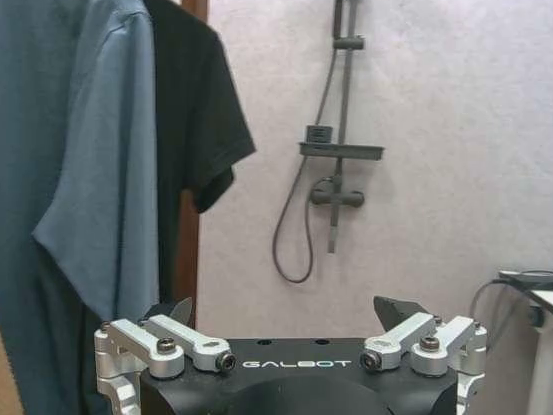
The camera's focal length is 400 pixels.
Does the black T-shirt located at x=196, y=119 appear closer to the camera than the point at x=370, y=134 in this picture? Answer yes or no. yes
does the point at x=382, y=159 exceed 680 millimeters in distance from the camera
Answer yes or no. yes
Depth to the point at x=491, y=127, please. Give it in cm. 136.5 centimeters
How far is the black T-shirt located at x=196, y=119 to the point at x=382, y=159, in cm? 106.7 centimeters
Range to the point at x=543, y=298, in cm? 105.2 centimeters
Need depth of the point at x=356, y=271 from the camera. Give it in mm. 1477 millimeters
